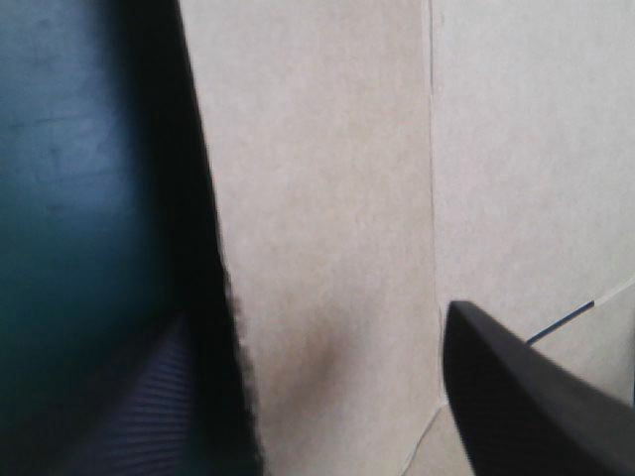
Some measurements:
| the spot at pixel (41, 382) distance from lens | 11.3 centimeters. |
| distance the spot at pixel (156, 158) to the spot at pixel (162, 95) | 1.5 centimeters. |
| further back: the spot at pixel (156, 158) or the spot at pixel (630, 126) | The spot at pixel (630, 126). |
